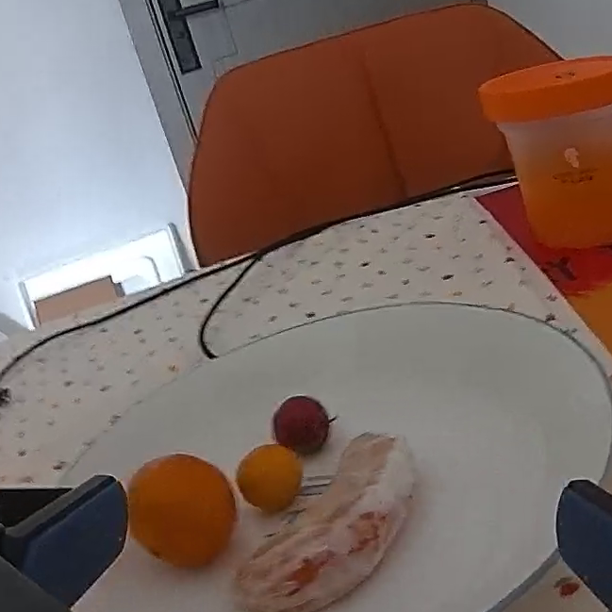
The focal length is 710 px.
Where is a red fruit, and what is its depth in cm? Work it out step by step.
Pixel: (300, 423)
Edge pixels: (276, 410), (328, 437)
Size in pixels = sqrt((328 - 276)**2 + (437 - 410)**2) = 59 px
Real size ~ 2.3 cm
Distance from the camera = focal length * real size / size in pixels = 710 * 2.3 / 59 = 27.7 cm
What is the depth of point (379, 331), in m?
0.32
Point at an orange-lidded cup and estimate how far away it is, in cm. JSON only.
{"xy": [562, 117], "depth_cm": 38.5}
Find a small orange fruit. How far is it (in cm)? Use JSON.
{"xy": [179, 495], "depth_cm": 22.8}
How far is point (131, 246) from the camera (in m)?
1.80
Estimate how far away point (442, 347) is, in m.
0.30
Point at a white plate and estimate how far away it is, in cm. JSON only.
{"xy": [504, 410], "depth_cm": 25.8}
